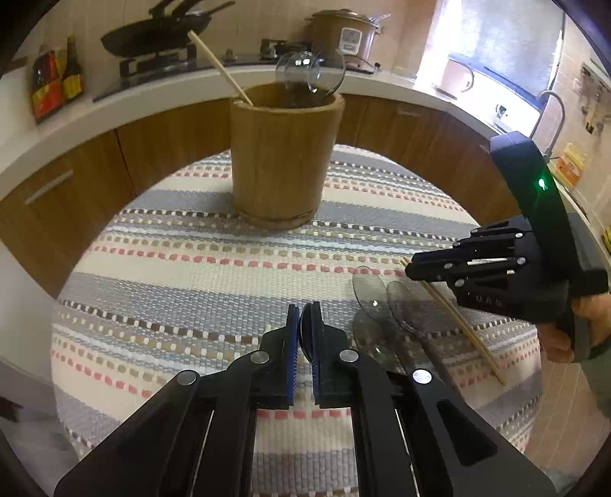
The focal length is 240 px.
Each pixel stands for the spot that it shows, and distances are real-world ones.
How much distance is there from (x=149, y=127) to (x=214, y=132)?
0.14 meters

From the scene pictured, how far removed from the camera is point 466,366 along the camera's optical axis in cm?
17.4

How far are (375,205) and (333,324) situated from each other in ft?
0.55

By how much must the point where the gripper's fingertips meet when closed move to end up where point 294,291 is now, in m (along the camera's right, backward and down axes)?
(-0.009, -0.068, -0.002)

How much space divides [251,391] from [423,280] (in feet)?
0.59

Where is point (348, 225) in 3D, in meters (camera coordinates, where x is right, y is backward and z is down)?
(0.048, -0.255, -0.030)

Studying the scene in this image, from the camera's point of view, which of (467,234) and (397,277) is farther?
(467,234)

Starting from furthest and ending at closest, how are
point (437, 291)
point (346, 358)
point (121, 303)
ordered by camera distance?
point (437, 291) > point (121, 303) > point (346, 358)

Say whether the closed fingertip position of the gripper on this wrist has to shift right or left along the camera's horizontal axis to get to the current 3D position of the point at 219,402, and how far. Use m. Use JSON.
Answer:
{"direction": "left", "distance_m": 0.025}

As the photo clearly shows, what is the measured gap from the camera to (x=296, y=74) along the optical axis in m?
0.17

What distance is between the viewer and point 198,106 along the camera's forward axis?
0.33 metres

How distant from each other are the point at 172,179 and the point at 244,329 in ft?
0.72

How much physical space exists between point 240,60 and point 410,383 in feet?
1.96

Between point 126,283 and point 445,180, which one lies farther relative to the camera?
point 445,180

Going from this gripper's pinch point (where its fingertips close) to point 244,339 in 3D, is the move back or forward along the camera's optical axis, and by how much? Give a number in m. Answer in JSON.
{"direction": "forward", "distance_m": 0.036}

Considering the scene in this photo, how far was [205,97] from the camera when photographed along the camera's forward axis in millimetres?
319

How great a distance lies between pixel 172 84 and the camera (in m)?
0.26

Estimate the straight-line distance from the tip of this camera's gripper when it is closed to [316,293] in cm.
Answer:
7.1

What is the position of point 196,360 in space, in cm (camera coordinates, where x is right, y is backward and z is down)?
(-8.1, -14.9, 8.0)

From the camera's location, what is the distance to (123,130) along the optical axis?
0.27 m

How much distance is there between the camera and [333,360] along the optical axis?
78 millimetres

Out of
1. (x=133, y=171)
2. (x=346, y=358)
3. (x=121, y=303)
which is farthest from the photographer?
(x=133, y=171)

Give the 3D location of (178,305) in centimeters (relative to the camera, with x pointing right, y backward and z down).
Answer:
(-10.5, -17.2, 4.3)

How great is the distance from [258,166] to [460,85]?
4.664 feet

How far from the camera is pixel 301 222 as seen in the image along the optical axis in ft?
0.79

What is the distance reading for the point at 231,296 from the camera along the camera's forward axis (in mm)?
186

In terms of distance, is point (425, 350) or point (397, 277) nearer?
point (425, 350)
